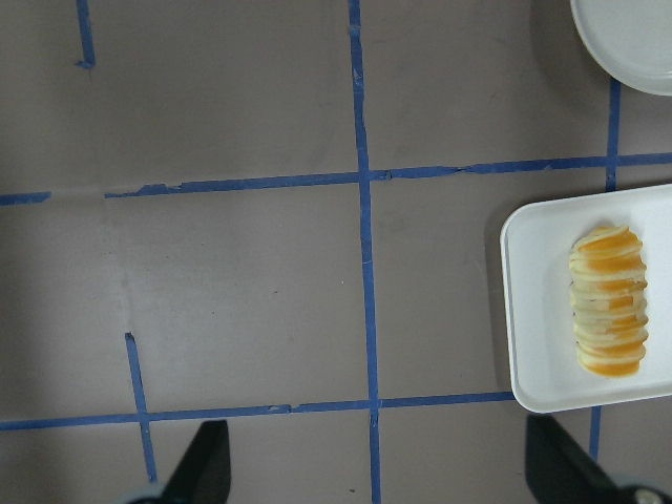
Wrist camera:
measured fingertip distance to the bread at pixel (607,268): 36.9 centimeters
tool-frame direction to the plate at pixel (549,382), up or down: down
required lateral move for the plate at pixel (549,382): right
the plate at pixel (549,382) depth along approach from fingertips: 33.7 centimeters
